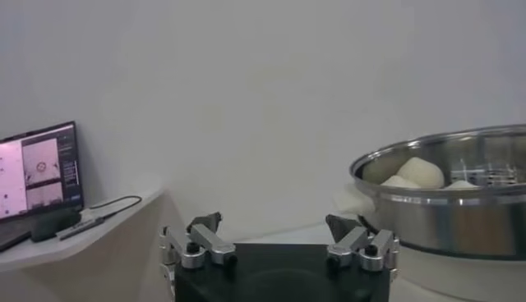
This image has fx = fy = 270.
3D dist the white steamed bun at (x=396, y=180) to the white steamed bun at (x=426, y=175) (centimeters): 7.6
